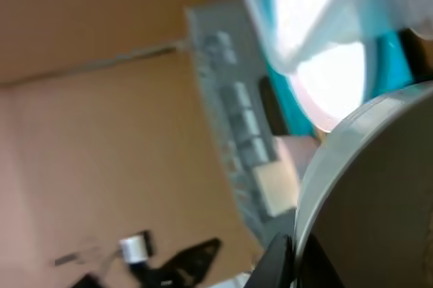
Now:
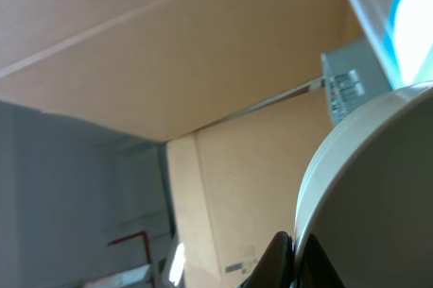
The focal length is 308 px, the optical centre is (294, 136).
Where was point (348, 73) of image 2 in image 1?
[216, 35]
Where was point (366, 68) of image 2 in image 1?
[237, 33]
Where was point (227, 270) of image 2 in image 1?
[55, 263]
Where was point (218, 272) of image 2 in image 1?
[41, 267]
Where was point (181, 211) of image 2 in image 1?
out of view
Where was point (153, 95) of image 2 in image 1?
out of view
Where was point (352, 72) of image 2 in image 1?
[221, 35]
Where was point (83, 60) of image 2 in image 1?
out of view
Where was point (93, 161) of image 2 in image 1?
out of view
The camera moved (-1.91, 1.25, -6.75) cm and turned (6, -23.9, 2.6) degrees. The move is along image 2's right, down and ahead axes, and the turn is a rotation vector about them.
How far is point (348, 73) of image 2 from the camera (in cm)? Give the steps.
Match in image 1: (216, 35)
Lens distortion: small
With the camera's turn undone = (216, 35) rotated by (-6, 23.9, -2.6) degrees = (343, 72)
Shift in x = 343 − 348 = -5 px, too small to triangulate
Estimated depth ≈ 64.3 cm
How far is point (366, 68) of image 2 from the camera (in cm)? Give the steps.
Match in image 1: (237, 33)
Lens distortion: small
With the camera's turn undone = (237, 33) rotated by (-6, 23.9, -2.6) degrees = (363, 67)
Shift in x = 363 − 366 = -3 px, too small to triangulate
Estimated depth ≈ 63.9 cm
